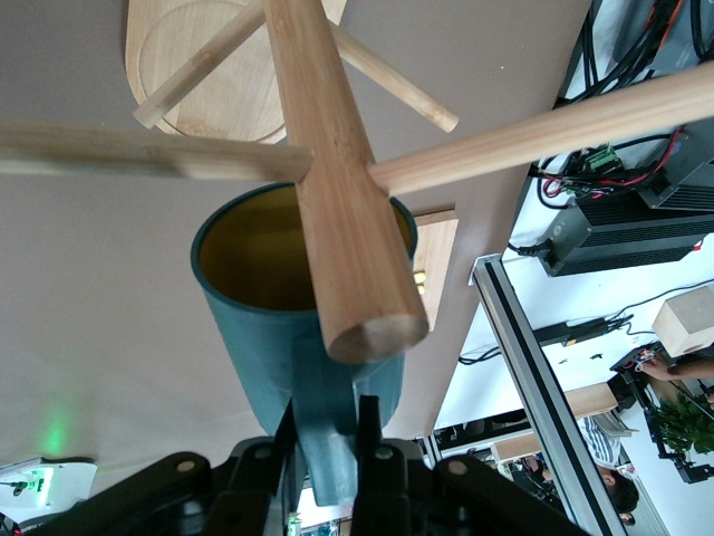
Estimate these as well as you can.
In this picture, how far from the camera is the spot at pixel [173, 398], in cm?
The spot at pixel [173, 398] sits about 84.1 cm away.
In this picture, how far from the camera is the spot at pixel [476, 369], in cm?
The spot at pixel [476, 369] sits about 113.4 cm away.
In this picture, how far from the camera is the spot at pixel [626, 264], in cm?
The spot at pixel [626, 264] sits about 67.0 cm away.
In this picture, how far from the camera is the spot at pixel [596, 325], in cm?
The spot at pixel [596, 325] sits about 104.0 cm away.
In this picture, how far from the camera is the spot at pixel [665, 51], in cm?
The spot at pixel [665, 51] sits about 36.3 cm away.
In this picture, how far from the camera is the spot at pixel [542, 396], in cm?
The spot at pixel [542, 396] sits about 53.9 cm away.
